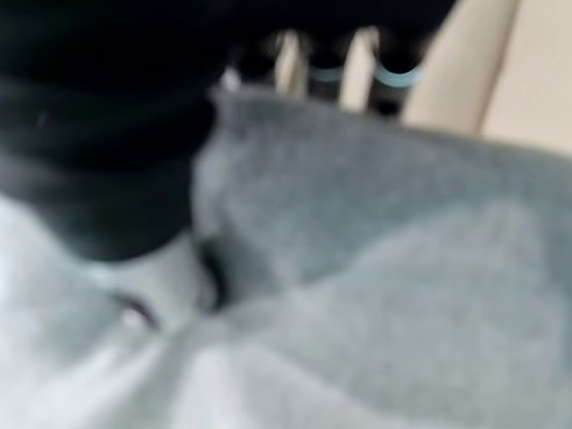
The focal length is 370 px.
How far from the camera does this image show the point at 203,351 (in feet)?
0.30

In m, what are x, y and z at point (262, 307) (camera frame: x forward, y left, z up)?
(0.093, 0.006, -0.023)

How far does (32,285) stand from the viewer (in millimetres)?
101

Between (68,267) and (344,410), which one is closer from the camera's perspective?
(344,410)

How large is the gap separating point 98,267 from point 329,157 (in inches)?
2.34

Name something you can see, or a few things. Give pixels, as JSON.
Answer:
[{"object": "grey cloth", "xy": [408, 307]}]

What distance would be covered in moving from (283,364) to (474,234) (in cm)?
5.5

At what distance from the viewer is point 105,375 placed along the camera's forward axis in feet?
0.30

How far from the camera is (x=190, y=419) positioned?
8.6 centimetres

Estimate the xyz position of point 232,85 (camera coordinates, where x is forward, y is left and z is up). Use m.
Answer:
(0.111, 0.016, 0.039)

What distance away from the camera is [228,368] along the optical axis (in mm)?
86

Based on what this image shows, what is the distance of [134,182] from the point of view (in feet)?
0.21

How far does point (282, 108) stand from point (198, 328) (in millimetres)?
61

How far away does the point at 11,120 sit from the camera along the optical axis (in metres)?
0.05

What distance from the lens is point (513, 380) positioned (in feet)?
0.27

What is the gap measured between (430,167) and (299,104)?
0.125 ft
